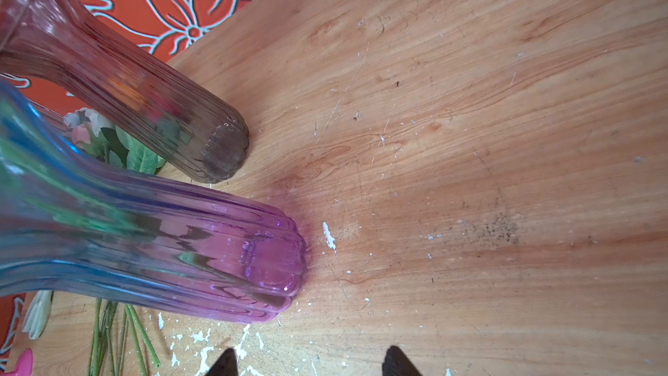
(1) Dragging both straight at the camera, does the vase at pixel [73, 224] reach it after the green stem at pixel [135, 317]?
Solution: no
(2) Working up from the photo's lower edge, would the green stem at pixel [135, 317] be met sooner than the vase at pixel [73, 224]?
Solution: yes
